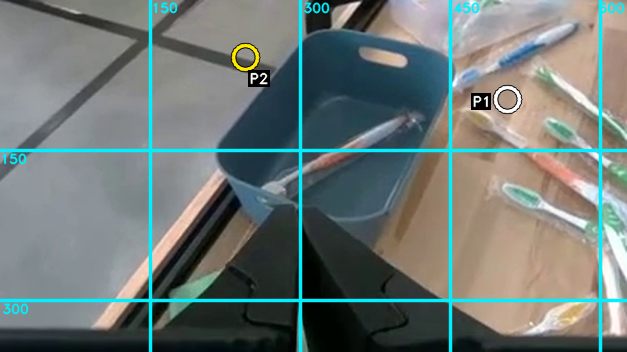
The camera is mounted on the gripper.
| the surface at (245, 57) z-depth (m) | 1.96 |
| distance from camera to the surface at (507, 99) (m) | 0.51 |
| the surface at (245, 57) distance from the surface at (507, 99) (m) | 1.57 |
